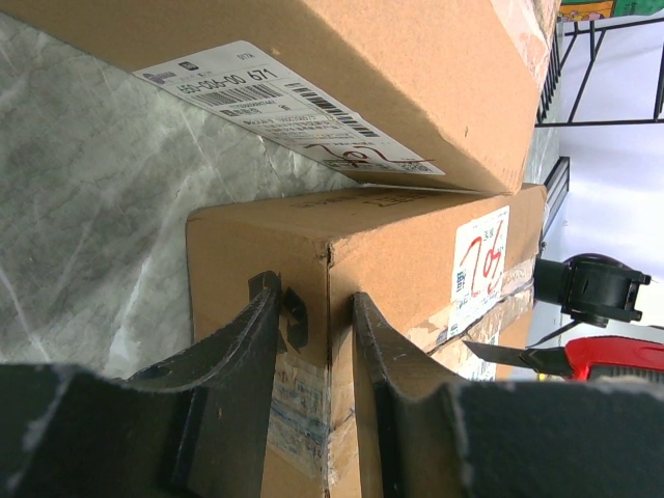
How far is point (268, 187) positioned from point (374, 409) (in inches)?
6.73

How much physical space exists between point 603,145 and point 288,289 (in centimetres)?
78.3

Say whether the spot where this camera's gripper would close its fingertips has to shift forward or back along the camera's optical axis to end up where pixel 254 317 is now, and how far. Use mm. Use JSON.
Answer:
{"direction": "back", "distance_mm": 37}

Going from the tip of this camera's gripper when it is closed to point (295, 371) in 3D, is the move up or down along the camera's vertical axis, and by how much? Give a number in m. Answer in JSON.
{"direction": "down", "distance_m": 0.027}

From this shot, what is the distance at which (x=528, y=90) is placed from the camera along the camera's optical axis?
20.6 cm

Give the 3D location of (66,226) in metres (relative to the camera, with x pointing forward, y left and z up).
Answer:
(0.152, 0.100, 0.009)

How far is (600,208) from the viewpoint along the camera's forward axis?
0.789 metres

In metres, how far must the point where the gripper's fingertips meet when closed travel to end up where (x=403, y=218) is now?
0.049

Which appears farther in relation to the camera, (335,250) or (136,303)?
(136,303)

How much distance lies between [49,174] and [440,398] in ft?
0.524

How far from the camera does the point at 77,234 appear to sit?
155 millimetres

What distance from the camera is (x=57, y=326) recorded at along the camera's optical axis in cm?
15.6

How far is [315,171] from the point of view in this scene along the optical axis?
0.813 ft

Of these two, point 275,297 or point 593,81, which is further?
point 593,81

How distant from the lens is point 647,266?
81.2 cm

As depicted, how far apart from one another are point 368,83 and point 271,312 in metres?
0.076

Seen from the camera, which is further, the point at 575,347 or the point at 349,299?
the point at 575,347

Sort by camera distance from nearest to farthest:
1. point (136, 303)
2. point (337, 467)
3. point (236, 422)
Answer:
point (236, 422), point (337, 467), point (136, 303)

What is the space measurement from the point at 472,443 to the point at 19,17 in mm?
171

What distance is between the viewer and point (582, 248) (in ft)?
2.846

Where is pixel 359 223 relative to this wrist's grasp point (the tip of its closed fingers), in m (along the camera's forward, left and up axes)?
(0.005, -0.017, 0.028)

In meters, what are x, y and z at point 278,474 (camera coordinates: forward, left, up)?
(0.168, 0.022, -0.093)

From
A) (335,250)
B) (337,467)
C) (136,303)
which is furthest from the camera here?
(136,303)

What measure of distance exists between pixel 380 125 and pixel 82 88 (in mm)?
111

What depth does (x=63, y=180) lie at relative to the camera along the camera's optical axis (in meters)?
0.148

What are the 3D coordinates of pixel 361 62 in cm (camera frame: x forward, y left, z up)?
(10.9, -0.8, 5.1)

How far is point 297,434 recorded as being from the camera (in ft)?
0.507
